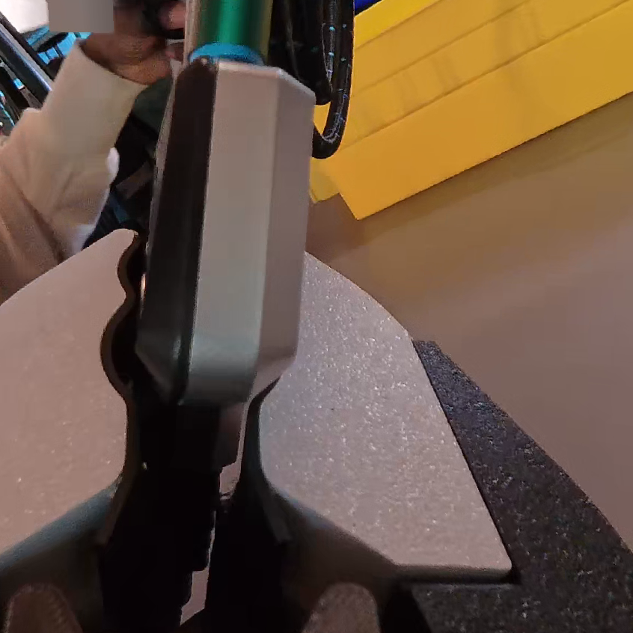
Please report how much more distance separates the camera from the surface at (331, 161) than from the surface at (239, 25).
approx. 31.1 centimetres
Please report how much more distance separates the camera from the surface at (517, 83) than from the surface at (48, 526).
approx. 30.2 centimetres
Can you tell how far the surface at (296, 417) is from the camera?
approx. 8.3 centimetres
